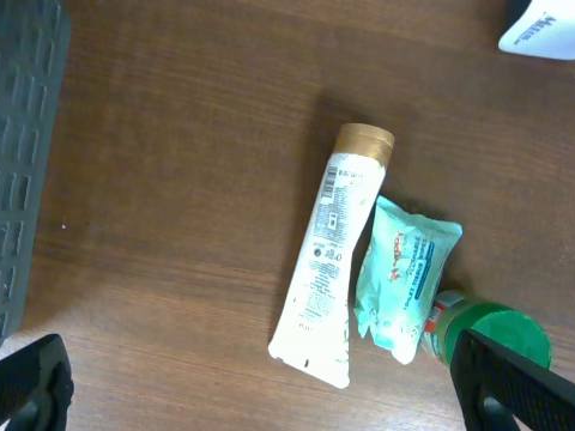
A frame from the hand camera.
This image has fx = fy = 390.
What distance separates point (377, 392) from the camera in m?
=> 0.363 m
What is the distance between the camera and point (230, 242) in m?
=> 0.353 m
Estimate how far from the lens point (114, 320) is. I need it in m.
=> 0.343 m
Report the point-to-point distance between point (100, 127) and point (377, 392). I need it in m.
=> 0.353 m
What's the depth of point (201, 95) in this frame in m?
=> 0.352 m
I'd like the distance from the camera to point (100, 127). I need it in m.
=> 0.344 m
